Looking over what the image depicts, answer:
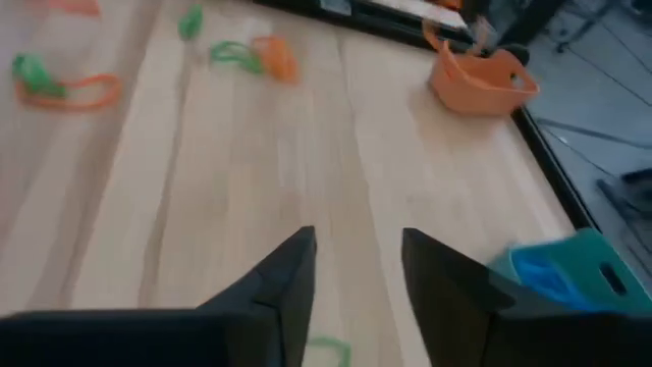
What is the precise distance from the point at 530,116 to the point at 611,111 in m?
3.50

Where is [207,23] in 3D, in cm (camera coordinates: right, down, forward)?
(-15.1, -20.0, 40.8)

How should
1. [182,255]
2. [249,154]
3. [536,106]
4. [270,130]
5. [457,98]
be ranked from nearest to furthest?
[182,255]
[249,154]
[270,130]
[457,98]
[536,106]

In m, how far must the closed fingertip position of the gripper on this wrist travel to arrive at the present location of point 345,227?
0.21

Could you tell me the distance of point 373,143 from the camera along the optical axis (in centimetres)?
39.3

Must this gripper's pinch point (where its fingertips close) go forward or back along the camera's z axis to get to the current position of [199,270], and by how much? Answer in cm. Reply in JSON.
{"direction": "forward", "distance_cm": 13.8}

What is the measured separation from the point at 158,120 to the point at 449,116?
1.251ft

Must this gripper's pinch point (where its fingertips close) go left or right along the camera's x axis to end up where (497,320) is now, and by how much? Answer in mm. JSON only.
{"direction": "right", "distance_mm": 19}

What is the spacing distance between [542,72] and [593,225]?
3.32 meters

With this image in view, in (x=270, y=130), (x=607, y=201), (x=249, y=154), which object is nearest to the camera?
(x=249, y=154)

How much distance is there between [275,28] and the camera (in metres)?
0.45

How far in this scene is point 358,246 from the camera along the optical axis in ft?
1.01

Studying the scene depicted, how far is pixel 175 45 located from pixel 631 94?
463.7 cm

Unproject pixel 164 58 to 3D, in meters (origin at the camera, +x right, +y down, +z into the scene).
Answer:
(-0.177, -0.136, 0.353)

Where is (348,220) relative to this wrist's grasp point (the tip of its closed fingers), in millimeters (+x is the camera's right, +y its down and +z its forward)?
(9, 16, 210)

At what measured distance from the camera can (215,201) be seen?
282mm

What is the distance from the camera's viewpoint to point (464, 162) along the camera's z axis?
17.06 inches

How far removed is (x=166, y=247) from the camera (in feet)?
0.81

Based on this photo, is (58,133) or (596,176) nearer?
(58,133)

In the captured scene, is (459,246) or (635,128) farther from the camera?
(635,128)

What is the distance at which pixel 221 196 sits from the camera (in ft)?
0.94

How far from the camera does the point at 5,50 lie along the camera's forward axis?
29.1 centimetres

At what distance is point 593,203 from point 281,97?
2.50 meters

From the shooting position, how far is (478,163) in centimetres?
44.4

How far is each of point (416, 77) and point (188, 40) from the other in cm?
32.4

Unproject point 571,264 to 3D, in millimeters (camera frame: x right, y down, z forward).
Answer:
(268, 88, 362)
